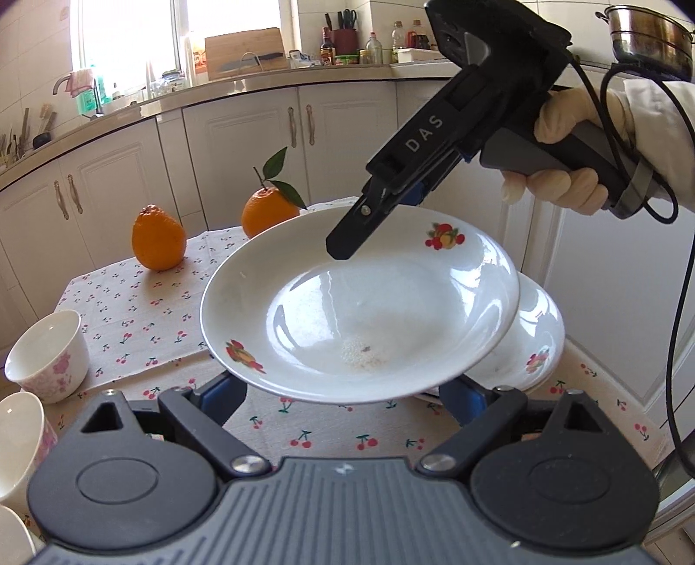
Question: depth from camera for the point at (525,286)
Answer: 265 millimeters.

Question: Is the camera more than 54 millimeters away from the point at (485,395)?
Answer: Yes.

Question: How far back from the point at (290,370) is the point at (250,157) along the optical axis?
Answer: 825 millimeters.

